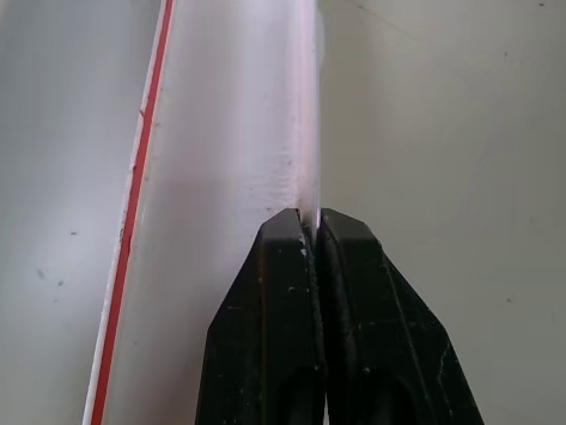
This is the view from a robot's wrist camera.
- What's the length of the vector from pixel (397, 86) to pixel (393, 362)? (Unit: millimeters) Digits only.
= 90
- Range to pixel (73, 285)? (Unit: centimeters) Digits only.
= 9.3
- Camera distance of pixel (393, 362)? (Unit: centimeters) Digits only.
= 6.2
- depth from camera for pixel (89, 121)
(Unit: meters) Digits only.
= 0.107
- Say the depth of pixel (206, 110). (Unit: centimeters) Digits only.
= 11.4
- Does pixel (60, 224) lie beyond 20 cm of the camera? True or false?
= false
